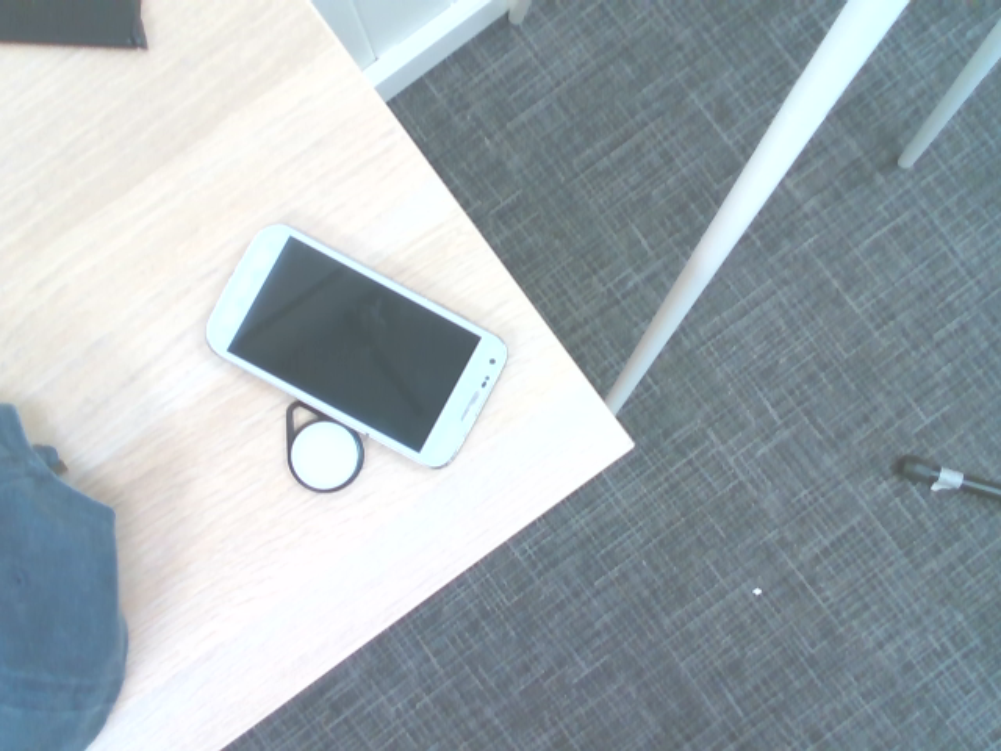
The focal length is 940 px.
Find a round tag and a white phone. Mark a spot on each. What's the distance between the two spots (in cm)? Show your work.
Round tag: at (326, 454), depth ~ 44.1 cm
White phone: at (357, 346), depth ~ 43.5 cm
Offset in the image plane ~ 5.2 cm
Depth offset = 44.1 - 43.5 = 0.6 cm
Straight-line distance = sqrt(offset in the image plane**2 + depth offset**2) = sqrt(5.2**2 + 0.6**2) = 5.2 cm
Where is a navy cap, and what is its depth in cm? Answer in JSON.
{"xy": [47, 628], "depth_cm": 37.1}
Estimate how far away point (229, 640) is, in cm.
44.0
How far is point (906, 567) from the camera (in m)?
1.175
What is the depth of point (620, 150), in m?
1.220
